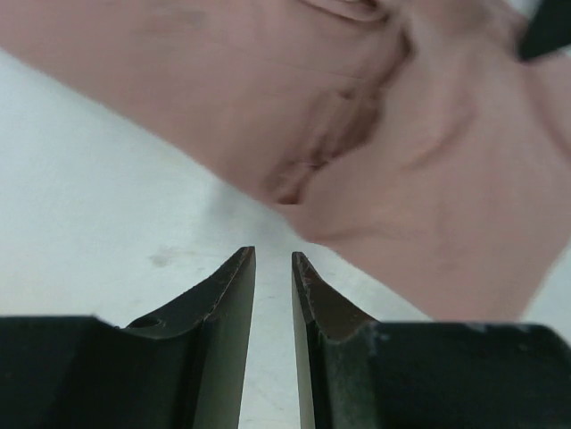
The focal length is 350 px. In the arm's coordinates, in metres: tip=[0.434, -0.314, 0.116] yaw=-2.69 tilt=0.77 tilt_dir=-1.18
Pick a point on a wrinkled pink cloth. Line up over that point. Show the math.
Wrinkled pink cloth: pixel (387, 122)
Going straight down, the gripper lands at: (270, 226)
Gap right in the image ~ 0.077 m
Gap up in the image ~ 0.071 m
Image right, in the arm's axes = (cos(yaw), sin(yaw)) = (cos(-2.69), sin(-2.69)) = (-0.900, -0.436)
Image up, in the arm's axes = (-sin(yaw), cos(yaw)) = (0.436, -0.900)
Move = gap right * image right + gap up * image up = 0.077 * (-0.900, -0.436) + 0.071 * (0.436, -0.900) = (-0.038, -0.097) m
Goal = tip + move = (0.434, -0.314) + (-0.038, -0.097) = (0.396, -0.411) m
Distance to move = sqrt((-0.038)**2 + (-0.097)**2) = 0.104 m
Lined up before the move (within 0.02 m)? 0.104 >= 0.02, so no
